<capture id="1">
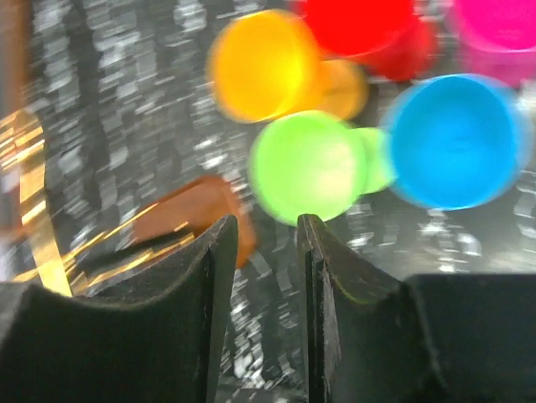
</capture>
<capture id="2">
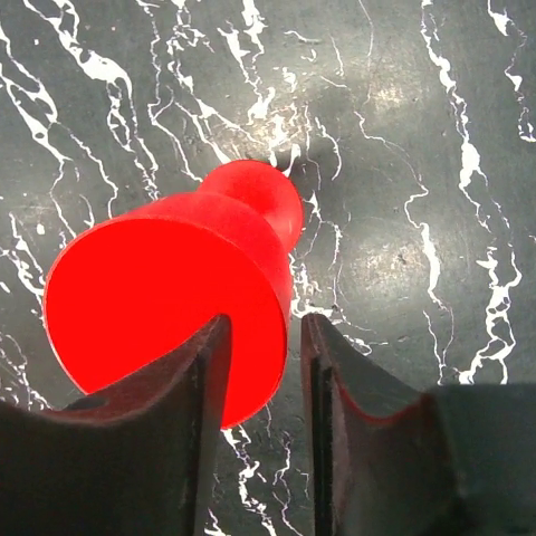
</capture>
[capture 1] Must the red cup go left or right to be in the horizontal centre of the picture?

Left

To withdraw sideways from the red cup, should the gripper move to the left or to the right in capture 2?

Right

